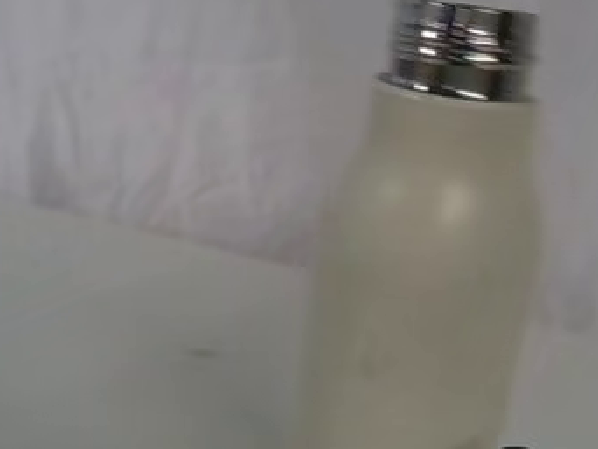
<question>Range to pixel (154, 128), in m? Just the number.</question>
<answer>0.682</answer>
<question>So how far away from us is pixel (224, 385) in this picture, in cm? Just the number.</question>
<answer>42.0</answer>
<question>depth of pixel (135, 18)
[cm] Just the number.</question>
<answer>65.6</answer>
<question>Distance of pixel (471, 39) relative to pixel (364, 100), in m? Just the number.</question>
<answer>0.431</answer>
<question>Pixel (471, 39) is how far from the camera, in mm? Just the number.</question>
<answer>161</answer>
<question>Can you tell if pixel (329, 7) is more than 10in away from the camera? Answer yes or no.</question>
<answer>Yes.</answer>
